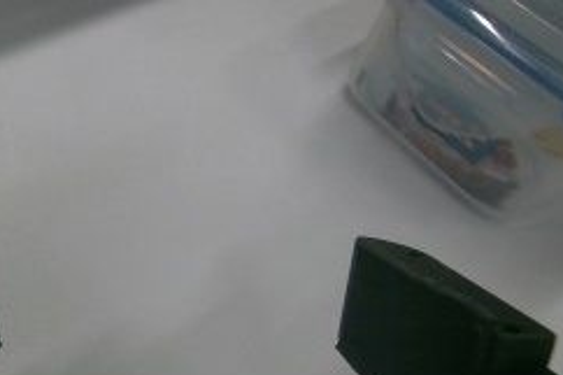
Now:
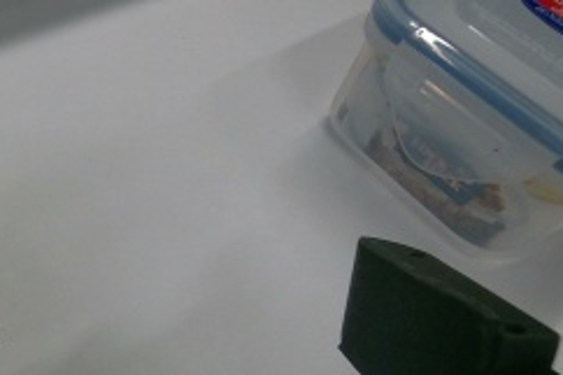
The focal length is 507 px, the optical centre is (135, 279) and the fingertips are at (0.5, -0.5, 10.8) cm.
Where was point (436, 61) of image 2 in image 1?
[449, 16]
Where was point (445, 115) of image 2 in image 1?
[458, 70]
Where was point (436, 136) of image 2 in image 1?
[449, 92]
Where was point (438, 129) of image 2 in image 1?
[451, 85]
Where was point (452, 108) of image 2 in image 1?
[464, 62]
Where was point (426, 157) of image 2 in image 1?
[441, 115]
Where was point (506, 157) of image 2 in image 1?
[516, 109]
